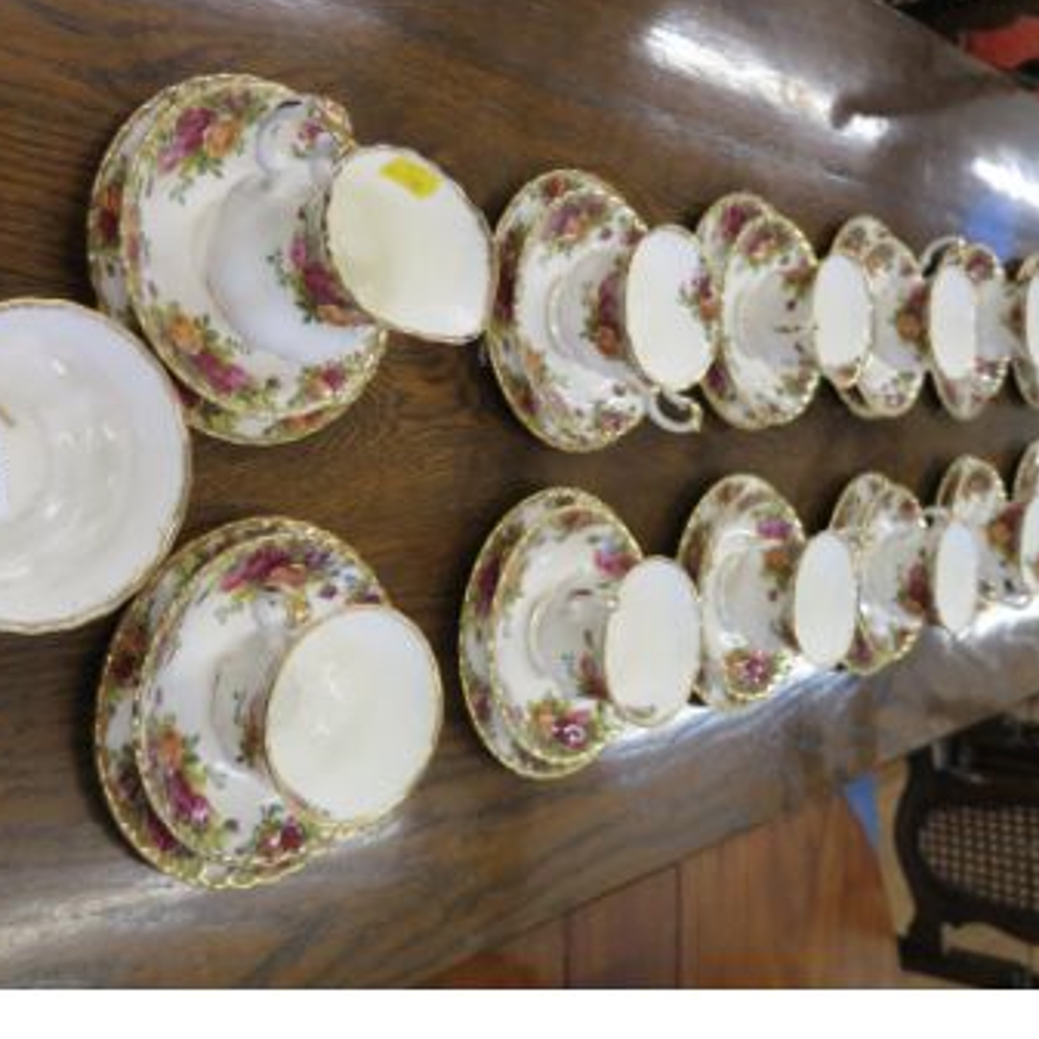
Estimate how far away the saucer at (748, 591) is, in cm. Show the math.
Edge pixels: (740, 474), (740, 706)
Actual size ≈ 19.9 cm
Size in pixels = 706 − 474 = 232 px
Focal length ≈ 1290 px
Depth = focal length × actual size / size in pixels = 1290 × 19.9 / 232 = 110.7 cm
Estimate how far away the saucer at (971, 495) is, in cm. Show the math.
Edge pixels: (942, 474), (1005, 505)
Actual size ≈ 8.0 cm
Size in pixels = √((1005 − 942)² + (505 − 474)²) = 70 px
Depth = focal length × actual size / size in pixels = 1290 × 8.0 / 70 = 147.4 cm
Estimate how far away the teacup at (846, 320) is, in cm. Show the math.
Edge pixels: (841, 253), (841, 387)
Actual size ≈ 12.2 cm
Size in pixels = 387 − 253 = 134 px
Depth = focal length × actual size / size in pixels = 1290 × 12.2 / 134 = 117.4 cm
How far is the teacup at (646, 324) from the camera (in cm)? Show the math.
Edge pixels: (664, 224), (664, 430)
Actual size ≈ 15.4 cm
Size in pixels = 430 − 224 = 206 px
Depth = focal length × actual size / size in pixels = 1290 × 15.4 / 206 = 96.4 cm
